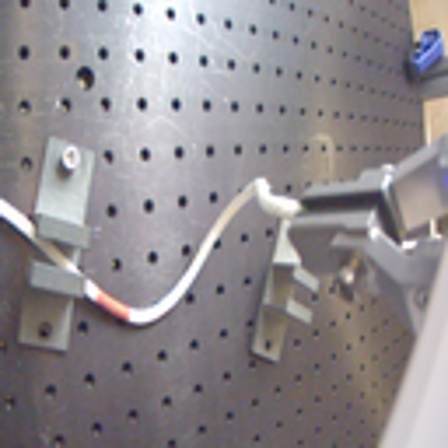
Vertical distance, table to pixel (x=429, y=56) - 28 millimeters.
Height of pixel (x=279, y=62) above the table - 0 millimeters.
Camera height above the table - 211 millimeters.
